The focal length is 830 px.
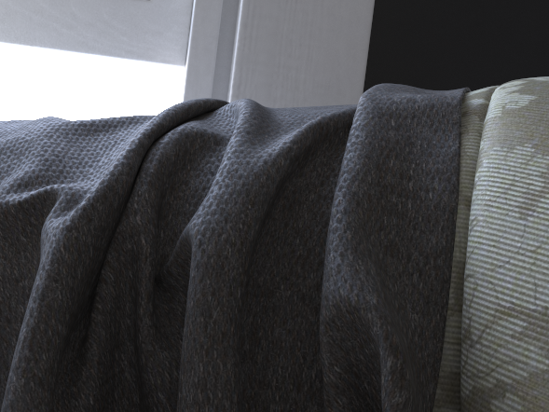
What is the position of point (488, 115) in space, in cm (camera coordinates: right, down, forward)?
(13, -6, 53)

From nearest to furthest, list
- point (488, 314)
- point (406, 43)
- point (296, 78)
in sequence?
point (488, 314) < point (296, 78) < point (406, 43)

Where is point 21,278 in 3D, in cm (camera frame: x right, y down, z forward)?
(-16, 5, 52)

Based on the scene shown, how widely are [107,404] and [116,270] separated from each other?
79 mm

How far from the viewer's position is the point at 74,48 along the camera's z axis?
115 centimetres

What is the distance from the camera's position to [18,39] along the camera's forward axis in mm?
1133

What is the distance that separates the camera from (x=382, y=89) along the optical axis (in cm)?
60

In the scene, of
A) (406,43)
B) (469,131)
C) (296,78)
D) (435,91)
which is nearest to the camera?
(469,131)

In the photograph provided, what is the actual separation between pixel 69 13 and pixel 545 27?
2.37 feet

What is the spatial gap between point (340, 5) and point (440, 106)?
0.60 meters

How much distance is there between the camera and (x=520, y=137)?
0.49 metres

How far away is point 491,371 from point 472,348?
0.06 feet

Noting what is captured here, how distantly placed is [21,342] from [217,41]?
75 centimetres

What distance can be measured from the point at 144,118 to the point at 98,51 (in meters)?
0.52

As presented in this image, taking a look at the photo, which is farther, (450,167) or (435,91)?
(435,91)

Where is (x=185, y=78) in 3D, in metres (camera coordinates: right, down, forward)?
(-0.12, -0.17, 1.12)

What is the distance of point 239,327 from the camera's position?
45cm

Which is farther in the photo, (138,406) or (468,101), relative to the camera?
(468,101)

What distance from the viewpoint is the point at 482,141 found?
512 millimetres

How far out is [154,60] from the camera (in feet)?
3.82

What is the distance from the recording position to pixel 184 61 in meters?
1.17

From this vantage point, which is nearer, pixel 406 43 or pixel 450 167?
pixel 450 167

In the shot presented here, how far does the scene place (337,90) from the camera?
1.12 meters
